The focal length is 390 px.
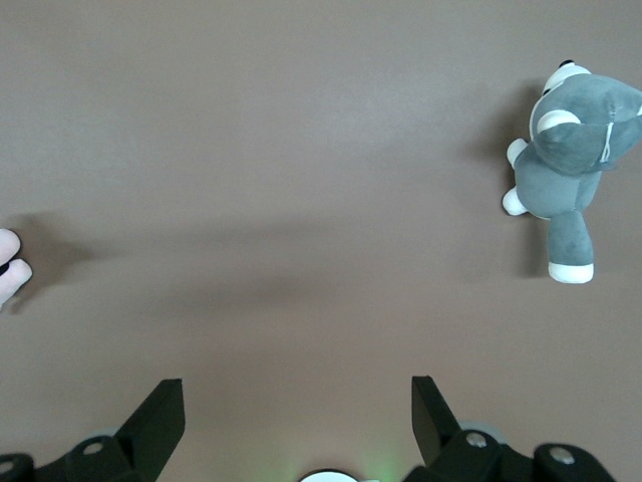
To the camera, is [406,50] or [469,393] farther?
[469,393]

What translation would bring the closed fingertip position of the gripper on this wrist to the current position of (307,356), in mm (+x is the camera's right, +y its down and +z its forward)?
(-16, 132, 487)

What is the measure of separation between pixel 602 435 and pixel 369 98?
68.5 cm

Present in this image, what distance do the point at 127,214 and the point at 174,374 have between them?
0.281m

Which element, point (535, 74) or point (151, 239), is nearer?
point (535, 74)

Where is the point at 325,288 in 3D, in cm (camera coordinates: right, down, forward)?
(0.3, 7.4, 62.5)

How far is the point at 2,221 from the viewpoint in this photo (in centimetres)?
62.0

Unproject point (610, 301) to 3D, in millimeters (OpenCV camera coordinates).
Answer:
(457, 94, 612)

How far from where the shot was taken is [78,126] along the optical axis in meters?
0.585

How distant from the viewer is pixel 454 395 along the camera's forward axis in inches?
25.80

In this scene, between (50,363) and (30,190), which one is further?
(50,363)

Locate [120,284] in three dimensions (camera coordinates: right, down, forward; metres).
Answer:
(-0.333, 0.069, 0.635)

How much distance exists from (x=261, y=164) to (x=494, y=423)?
23.00 inches

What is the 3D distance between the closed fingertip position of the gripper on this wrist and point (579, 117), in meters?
0.436

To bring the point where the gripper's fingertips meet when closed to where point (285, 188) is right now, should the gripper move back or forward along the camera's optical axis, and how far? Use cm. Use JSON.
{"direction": "forward", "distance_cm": 43.0}

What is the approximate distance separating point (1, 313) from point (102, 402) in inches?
8.91

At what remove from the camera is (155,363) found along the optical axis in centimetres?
66.2

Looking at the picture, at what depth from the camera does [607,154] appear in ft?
1.417

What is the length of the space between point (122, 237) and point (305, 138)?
332 millimetres

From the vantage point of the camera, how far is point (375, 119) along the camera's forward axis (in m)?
0.569

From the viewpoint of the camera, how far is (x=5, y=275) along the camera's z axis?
23.46 inches

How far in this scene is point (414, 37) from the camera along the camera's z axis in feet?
1.786

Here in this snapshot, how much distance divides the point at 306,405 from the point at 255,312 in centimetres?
18.8

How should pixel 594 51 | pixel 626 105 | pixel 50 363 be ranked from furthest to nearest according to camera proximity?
pixel 50 363 > pixel 594 51 > pixel 626 105

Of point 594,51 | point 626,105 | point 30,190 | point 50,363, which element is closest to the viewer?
point 626,105

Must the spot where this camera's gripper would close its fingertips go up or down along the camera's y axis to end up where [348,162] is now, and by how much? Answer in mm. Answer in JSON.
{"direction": "up", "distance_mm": 180}

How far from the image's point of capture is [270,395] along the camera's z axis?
0.668 m
